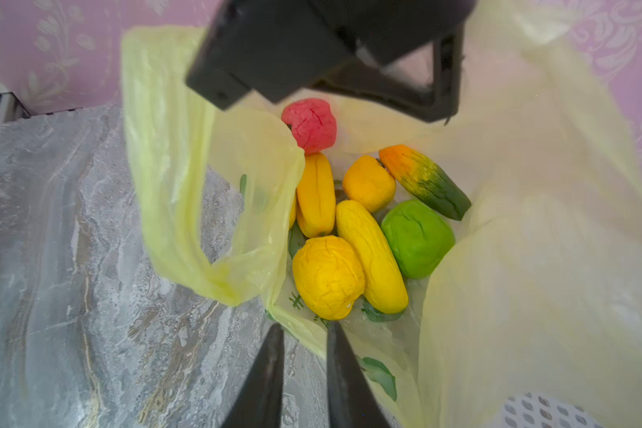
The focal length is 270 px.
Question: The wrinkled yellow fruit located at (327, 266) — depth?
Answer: approx. 255 mm

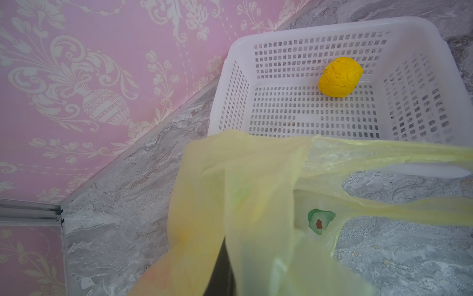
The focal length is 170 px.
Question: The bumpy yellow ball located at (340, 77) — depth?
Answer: approx. 319 mm

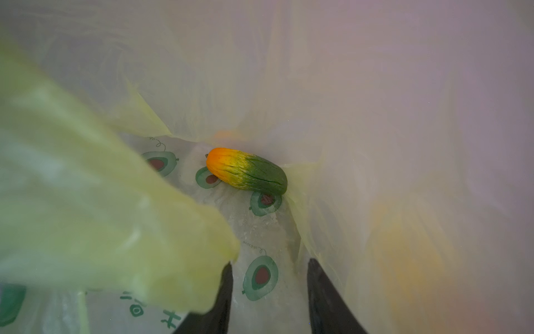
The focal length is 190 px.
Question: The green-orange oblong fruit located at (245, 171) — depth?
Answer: approx. 252 mm

